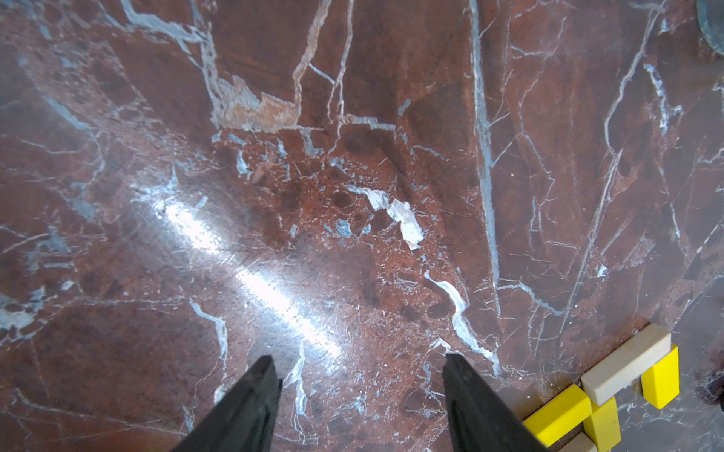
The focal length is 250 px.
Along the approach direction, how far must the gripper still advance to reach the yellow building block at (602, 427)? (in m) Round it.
0.08 m.

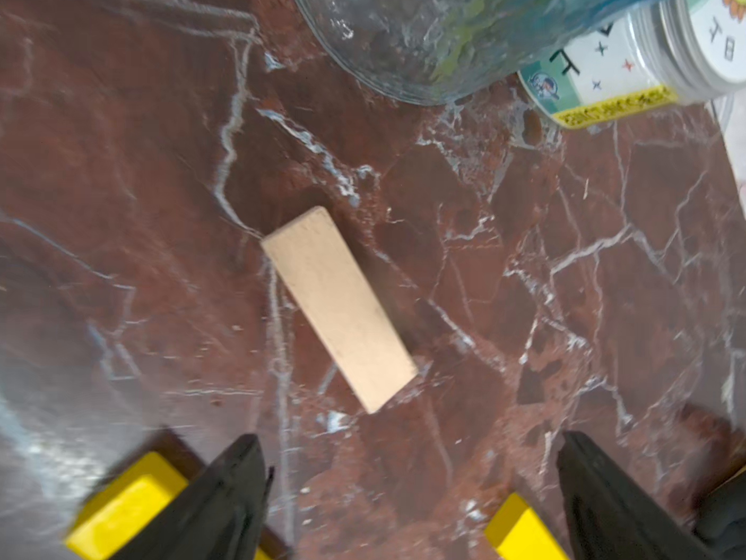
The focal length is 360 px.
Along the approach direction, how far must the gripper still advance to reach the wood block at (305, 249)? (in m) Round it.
0.07 m.

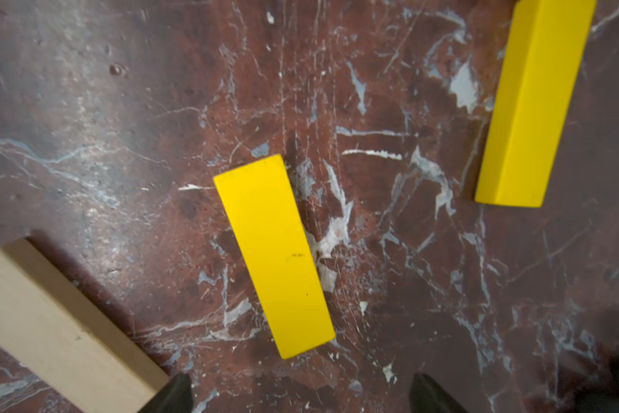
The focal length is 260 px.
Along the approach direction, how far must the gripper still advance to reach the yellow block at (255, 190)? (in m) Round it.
0.04 m.

